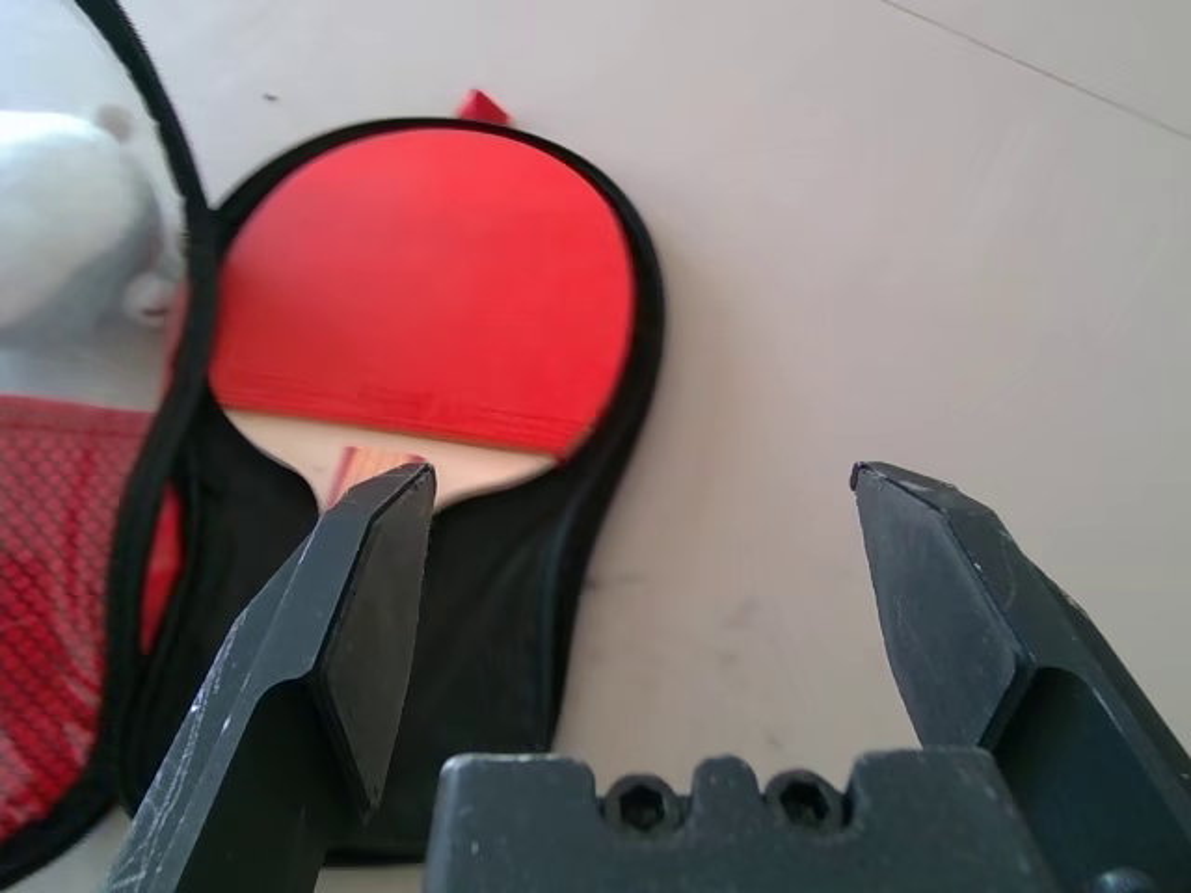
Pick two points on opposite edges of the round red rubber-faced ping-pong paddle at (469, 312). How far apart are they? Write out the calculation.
True size: about 14.4 cm
Edge pixels: (223, 316), (632, 310)
Apparent size = sqrt((632 - 223)^2 + (316 - 310)^2) = 409 px
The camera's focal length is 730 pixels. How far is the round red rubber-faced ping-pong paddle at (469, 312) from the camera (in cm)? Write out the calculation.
Depth = focal length * true size / apparent size = 730 * 14.4 / 409 = 25.7 cm
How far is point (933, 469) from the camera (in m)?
0.26
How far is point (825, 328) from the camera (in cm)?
28.8
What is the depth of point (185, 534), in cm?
22.2
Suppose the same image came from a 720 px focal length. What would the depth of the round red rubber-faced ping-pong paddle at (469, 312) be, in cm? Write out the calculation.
Depth = focal length * true size / apparent size = 720 * 14.4 / 409 = 25.3 cm
